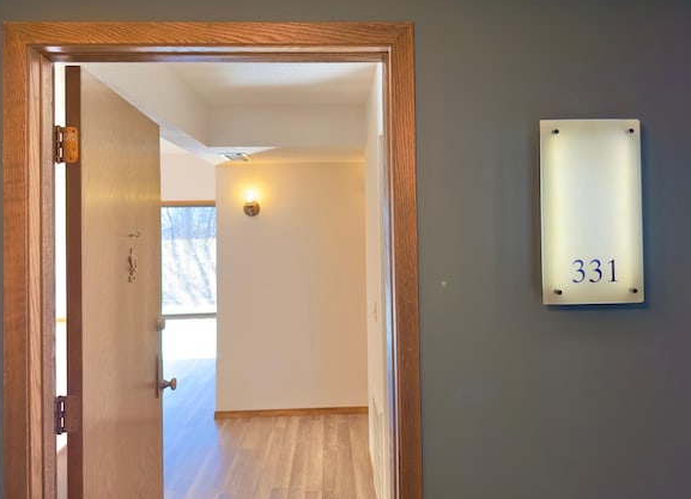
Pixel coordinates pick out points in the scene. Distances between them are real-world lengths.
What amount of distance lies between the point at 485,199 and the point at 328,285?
131 inches

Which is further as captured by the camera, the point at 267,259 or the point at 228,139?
the point at 267,259

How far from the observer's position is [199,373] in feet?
19.0

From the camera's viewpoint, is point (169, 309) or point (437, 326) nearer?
point (437, 326)

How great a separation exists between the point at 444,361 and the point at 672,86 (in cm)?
86

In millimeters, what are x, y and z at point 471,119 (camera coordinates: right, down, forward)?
(299, -310, 1183)

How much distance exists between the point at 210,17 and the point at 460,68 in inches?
23.6

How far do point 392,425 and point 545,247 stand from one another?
57cm

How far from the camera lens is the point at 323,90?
125 inches

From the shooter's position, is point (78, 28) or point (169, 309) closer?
point (78, 28)

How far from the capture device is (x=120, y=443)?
1.61m

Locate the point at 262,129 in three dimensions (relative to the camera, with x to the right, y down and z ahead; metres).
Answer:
(-0.58, -0.84, 3.52)

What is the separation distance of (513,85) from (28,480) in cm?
146

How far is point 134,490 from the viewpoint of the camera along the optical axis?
5.64 ft

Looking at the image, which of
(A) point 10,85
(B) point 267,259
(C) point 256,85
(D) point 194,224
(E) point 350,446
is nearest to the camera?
(A) point 10,85

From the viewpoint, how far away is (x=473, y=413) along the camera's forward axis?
3.89ft

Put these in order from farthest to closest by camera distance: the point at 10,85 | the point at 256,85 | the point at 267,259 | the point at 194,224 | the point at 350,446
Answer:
1. the point at 194,224
2. the point at 267,259
3. the point at 350,446
4. the point at 256,85
5. the point at 10,85

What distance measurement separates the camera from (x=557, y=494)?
1.19 meters

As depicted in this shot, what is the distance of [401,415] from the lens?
3.87 ft

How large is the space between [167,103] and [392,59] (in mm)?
1760

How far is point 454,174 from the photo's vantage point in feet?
3.88

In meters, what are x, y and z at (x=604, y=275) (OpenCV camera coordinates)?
(0.61, 0.06, 1.18)

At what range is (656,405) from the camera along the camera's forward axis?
120 centimetres
